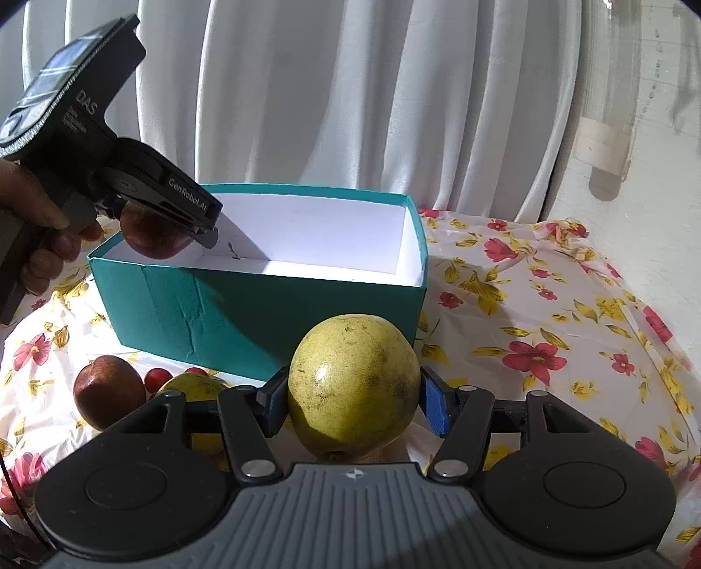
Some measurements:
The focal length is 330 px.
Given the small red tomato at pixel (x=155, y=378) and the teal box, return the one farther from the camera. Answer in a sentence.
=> Of the small red tomato at pixel (x=155, y=378) and the teal box, the one sitting further away is the teal box.
